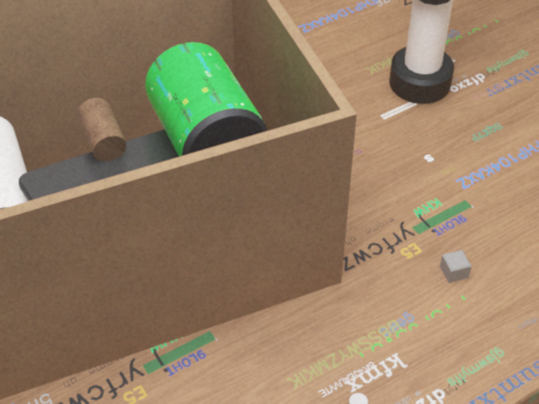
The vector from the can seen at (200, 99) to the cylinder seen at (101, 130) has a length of ninety-one millimetres.
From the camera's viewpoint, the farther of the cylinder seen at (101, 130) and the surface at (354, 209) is the surface at (354, 209).
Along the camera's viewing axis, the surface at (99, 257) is seven hundred forty millimetres out.
